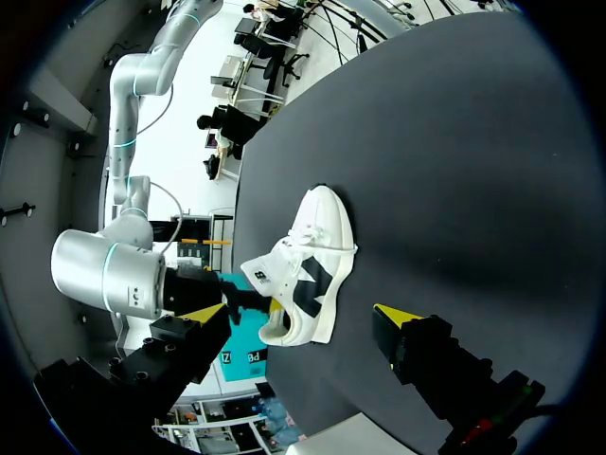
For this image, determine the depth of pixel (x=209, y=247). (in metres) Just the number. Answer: 2.745
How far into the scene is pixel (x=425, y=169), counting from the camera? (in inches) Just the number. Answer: 7.9
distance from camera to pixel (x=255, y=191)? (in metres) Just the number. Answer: 0.774
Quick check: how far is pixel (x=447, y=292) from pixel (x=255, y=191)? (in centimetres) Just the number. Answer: 73.3
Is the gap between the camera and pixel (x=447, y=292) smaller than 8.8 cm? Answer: No
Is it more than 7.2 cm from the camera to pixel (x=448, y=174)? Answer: Yes
